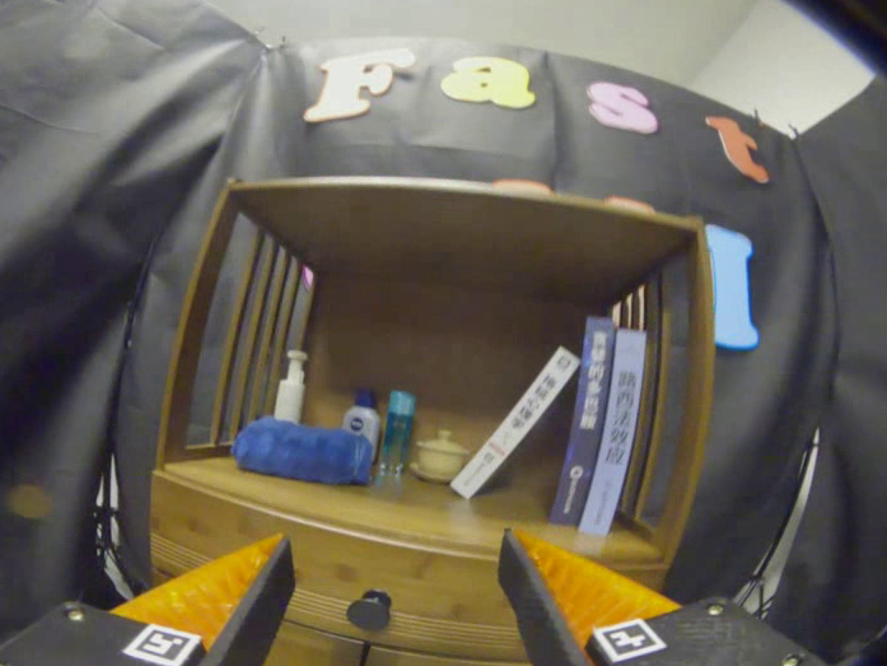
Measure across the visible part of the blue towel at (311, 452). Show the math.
Real size ~ 16.7 cm
Opposite edges: (234, 440), (370, 462)
Size in the image = sqrt((370 - 234)**2 + (462 - 440)**2) = 138 px
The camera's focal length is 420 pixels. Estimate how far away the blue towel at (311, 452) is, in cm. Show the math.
Depth = focal length * real size / size in the image = 420 * 16.7 / 138 = 50.8 cm
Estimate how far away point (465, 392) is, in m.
0.69
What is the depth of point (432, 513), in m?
0.43
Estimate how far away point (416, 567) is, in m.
0.33
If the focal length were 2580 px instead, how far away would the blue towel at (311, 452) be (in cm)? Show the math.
Depth = focal length * real size / size in the image = 2580 * 16.7 / 138 = 312.2 cm
